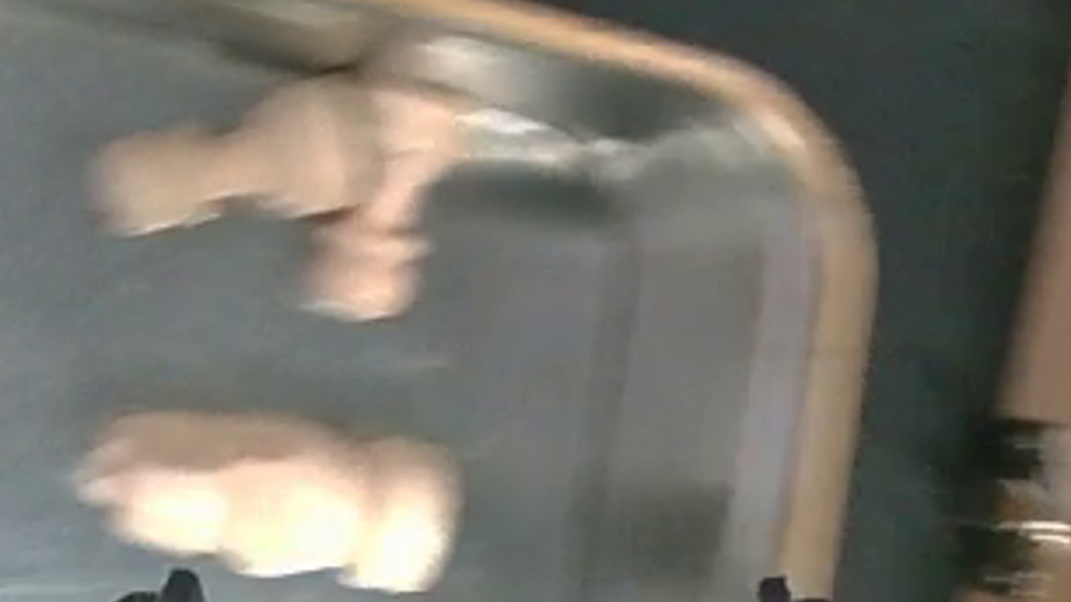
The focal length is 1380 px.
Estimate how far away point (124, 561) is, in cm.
16.2
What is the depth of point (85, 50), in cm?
16.3
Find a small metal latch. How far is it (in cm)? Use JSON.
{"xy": [1016, 533], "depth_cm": 19.5}
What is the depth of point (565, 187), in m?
0.184
